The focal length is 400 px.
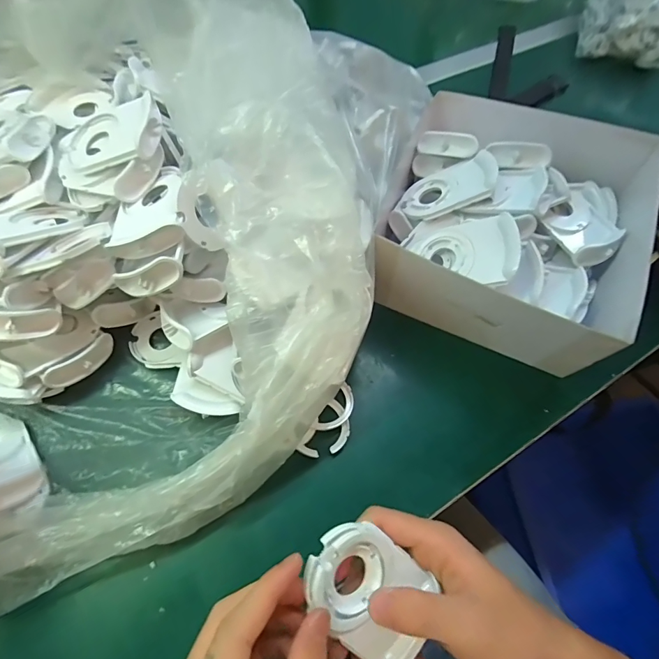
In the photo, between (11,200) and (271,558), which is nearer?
(271,558)

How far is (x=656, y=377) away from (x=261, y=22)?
129.3cm

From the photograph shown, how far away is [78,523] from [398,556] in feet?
0.671

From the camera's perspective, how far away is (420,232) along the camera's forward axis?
0.359 metres

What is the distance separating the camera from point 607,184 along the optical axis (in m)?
0.379

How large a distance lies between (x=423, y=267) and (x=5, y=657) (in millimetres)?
378

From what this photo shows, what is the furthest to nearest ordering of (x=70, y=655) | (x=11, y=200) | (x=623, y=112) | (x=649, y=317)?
(x=623, y=112) > (x=649, y=317) > (x=11, y=200) > (x=70, y=655)

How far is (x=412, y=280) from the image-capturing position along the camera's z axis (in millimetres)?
329

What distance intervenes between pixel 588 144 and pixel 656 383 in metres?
1.048

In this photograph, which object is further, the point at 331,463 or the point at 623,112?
the point at 623,112

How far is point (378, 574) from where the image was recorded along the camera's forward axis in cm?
22.4

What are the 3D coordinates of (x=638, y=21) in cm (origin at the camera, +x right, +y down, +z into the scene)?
(44.0, -43.8, 57.4)

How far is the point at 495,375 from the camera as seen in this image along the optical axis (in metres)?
0.371

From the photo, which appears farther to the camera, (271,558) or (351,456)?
(351,456)

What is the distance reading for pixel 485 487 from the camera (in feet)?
2.980

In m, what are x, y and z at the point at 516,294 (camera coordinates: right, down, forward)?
(0.156, -0.029, 0.337)

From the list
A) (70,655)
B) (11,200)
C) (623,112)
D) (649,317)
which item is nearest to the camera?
(70,655)

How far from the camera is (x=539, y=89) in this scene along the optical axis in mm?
582

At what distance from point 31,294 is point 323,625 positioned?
294 mm

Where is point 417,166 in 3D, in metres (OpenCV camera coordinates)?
(0.086, -0.160, 0.396)

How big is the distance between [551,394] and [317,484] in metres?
0.222

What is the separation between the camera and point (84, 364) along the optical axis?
0.320 metres

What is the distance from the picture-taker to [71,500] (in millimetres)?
282
